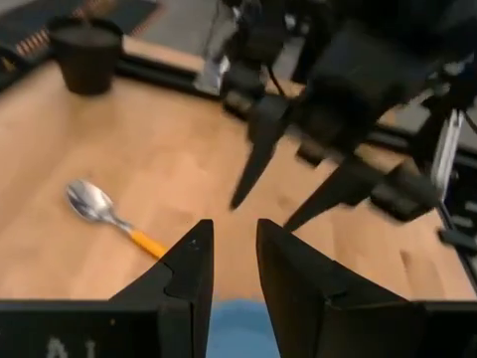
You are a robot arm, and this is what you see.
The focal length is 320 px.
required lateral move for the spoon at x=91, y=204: left
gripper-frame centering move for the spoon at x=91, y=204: 14.1 centimeters to the left, then 9.3 centimeters down
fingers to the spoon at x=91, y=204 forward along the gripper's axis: 23.9 centimeters
